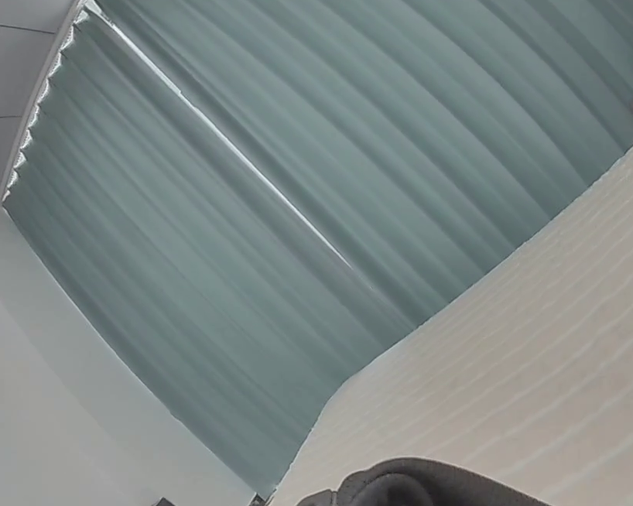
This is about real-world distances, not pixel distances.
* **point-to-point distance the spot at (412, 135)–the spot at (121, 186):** 1.60 metres
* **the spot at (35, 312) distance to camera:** 2.32 metres
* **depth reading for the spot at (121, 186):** 2.15 metres
